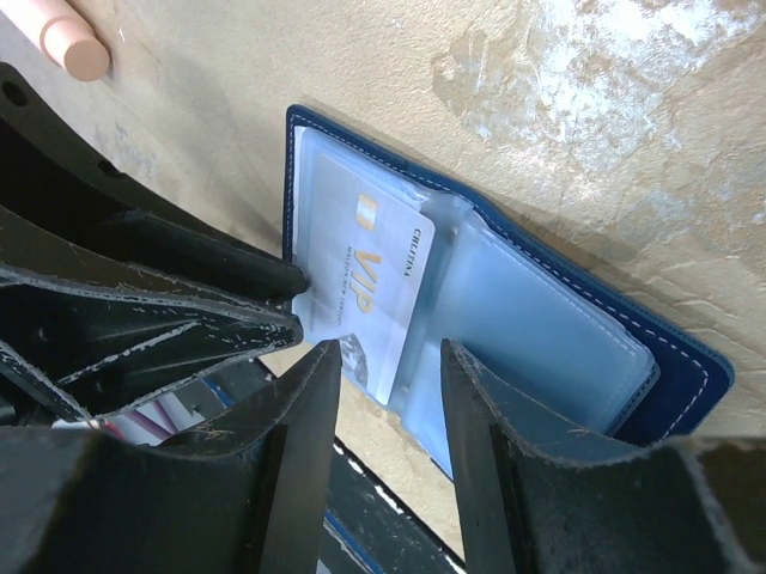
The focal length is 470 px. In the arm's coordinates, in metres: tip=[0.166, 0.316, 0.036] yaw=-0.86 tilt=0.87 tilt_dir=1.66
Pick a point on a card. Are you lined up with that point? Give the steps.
Card: pixel (377, 281)
Where the gripper would land, going straight down: (417, 335)
Offset right in the image ≈ -0.016 m
Offset up in the image ≈ 0.015 m
Image right, in the arm's axes = (cos(yaw), sin(yaw)) = (cos(-0.86), sin(-0.86)) = (0.652, -0.758)
Image up, in the arm's axes = (-sin(yaw), cos(yaw)) = (0.758, 0.652)
Move = offset right × image right + offset up × image up = -0.016 × (0.652, -0.758) + 0.015 × (0.758, 0.652) = (0.001, 0.022) m
Target = tip + move = (0.166, 0.316) + (0.001, 0.022) = (0.167, 0.338) m
Length of the move = √(0.001² + 0.022²) = 0.022 m
Lined up (within 0.02 m)? 0.022 ≥ 0.02, so no
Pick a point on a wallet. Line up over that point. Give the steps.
Wallet: pixel (682, 372)
Where the gripper would land, going straight down: (417, 335)
Offset right in the image ≈ 0.076 m
Offset up in the image ≈ 0.016 m (measured parallel to the ground, though from here the point appears below the landing spot)
Image right, in the arm's axes = (cos(yaw), sin(yaw)) = (cos(-0.86), sin(-0.86)) = (0.652, -0.758)
Image up, in the arm's axes = (-sin(yaw), cos(yaw)) = (0.758, 0.652)
Move = offset right × image right + offset up × image up = 0.076 × (0.652, -0.758) + 0.016 × (0.758, 0.652) = (0.062, -0.047) m
Target = tip + move = (0.166, 0.316) + (0.062, -0.047) = (0.228, 0.269) m
Length of the move = √(0.062² + (-0.047)²) = 0.078 m
Lined up before moving (within 0.02 m)? 0.078 ≥ 0.02, so no
